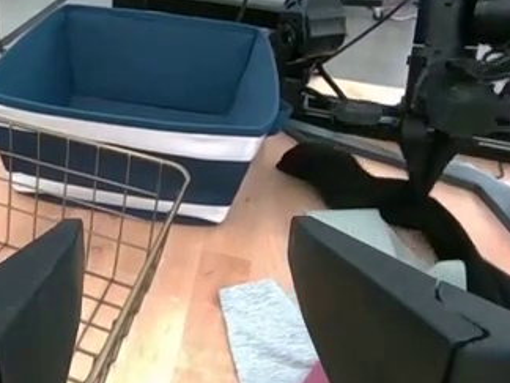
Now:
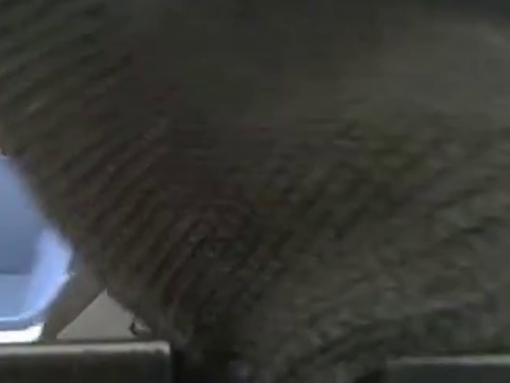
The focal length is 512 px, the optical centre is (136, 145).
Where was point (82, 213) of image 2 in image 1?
moved
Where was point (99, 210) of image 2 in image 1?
moved
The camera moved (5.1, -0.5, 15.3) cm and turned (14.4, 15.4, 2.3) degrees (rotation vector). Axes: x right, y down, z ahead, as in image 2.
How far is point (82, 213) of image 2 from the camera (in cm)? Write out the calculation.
Match in image 1: it moved, so can't triangulate
Depth ≈ 6.6 cm
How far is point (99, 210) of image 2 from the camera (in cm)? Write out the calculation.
Match in image 1: it moved, so can't triangulate
Depth ≈ 6.6 cm
